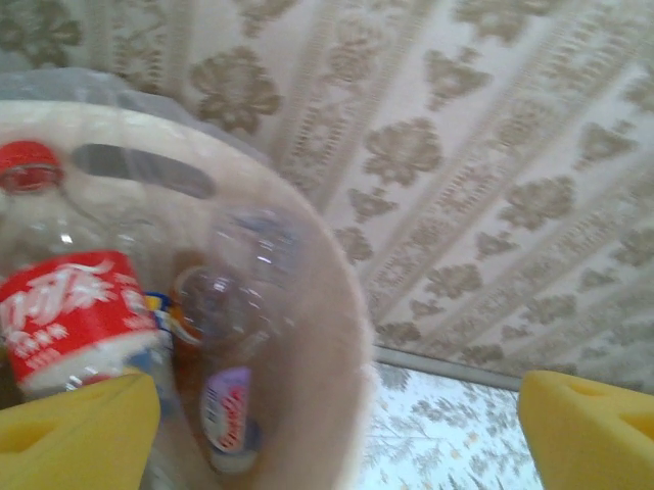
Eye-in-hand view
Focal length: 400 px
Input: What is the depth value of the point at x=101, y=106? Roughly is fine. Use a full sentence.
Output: Looking through the camera, the point at x=101, y=106 is about 10 inches away.
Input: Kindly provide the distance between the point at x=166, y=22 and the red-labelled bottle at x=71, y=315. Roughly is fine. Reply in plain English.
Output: Straight-line distance, the point at x=166, y=22 to the red-labelled bottle at x=71, y=315: 8 inches.
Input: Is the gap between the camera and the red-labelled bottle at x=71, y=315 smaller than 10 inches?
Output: Yes.
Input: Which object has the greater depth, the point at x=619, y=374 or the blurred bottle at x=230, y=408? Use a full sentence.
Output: Of the pair the point at x=619, y=374 and the blurred bottle at x=230, y=408, the one farther out is the point at x=619, y=374.
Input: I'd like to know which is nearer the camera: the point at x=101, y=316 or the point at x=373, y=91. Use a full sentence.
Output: Out of the point at x=101, y=316 and the point at x=373, y=91, closest to the camera is the point at x=101, y=316.
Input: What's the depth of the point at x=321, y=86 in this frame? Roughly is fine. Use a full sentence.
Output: From the viewpoint of this photo, the point at x=321, y=86 is 11 inches away.
